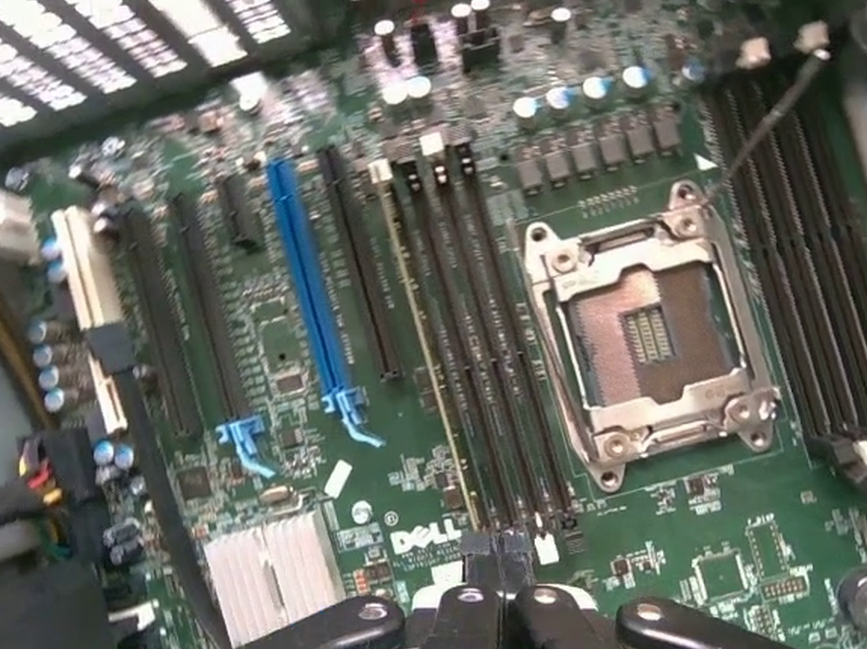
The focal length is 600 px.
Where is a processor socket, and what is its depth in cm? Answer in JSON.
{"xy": [645, 317], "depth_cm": 21.8}
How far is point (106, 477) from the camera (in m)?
0.221
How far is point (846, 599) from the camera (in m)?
0.211
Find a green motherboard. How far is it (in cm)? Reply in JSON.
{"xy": [725, 525], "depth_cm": 21.7}
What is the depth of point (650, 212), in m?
0.220
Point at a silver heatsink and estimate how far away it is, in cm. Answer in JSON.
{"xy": [275, 577], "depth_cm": 21.9}
